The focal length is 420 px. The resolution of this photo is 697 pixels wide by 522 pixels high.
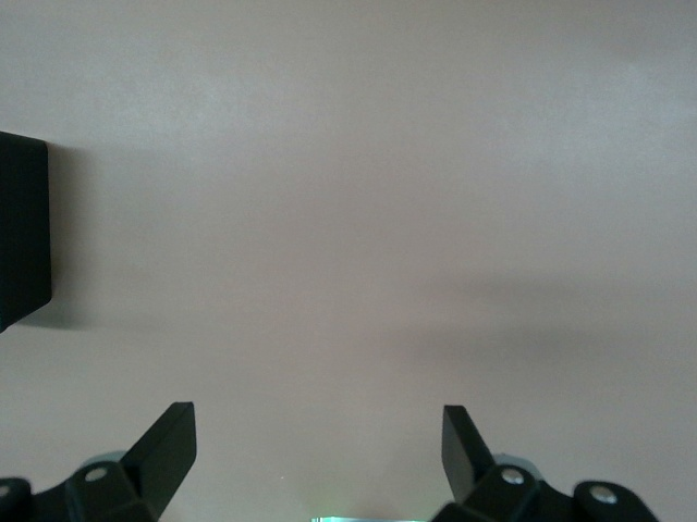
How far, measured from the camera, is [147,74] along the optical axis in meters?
0.517

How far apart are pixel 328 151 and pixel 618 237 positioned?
40.8cm

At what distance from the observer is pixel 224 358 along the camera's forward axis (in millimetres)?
595

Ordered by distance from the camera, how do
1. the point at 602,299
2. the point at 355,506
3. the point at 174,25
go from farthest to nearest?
1. the point at 355,506
2. the point at 602,299
3. the point at 174,25

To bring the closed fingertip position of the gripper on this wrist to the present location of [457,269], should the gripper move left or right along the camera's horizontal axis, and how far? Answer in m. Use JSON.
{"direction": "right", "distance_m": 0.156}

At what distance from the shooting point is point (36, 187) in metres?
0.513

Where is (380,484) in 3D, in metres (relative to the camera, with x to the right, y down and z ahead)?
(0.045, 0.340, 0.642)

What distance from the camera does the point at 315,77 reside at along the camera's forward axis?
0.521 m

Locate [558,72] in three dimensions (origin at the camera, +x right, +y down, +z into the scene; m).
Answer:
(0.259, -0.239, 0.524)

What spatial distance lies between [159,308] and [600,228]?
611 mm

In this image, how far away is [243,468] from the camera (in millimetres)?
632

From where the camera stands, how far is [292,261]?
568 millimetres

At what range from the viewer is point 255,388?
606mm

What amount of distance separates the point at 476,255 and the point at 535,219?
3.58 inches

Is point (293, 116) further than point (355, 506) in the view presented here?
No

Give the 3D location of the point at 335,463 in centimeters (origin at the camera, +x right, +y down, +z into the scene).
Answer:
(-2.3, 30.4, 63.3)

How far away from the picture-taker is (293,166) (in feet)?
1.781

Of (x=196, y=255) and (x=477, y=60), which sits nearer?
(x=477, y=60)

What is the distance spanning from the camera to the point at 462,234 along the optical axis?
565 mm

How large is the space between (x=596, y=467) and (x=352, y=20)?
28.65 inches

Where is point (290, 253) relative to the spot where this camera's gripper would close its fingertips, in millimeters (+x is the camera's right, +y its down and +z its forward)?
(-71, -72, 402)

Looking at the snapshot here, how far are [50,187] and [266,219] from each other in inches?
11.09

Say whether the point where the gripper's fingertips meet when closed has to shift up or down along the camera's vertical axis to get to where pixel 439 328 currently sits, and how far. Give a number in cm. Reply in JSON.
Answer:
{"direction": "down", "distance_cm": 3.3}

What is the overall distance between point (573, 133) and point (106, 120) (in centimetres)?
59.6

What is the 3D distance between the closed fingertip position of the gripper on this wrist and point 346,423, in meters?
0.489

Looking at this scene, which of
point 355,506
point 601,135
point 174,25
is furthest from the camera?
point 355,506

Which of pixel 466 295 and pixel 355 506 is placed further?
pixel 355 506
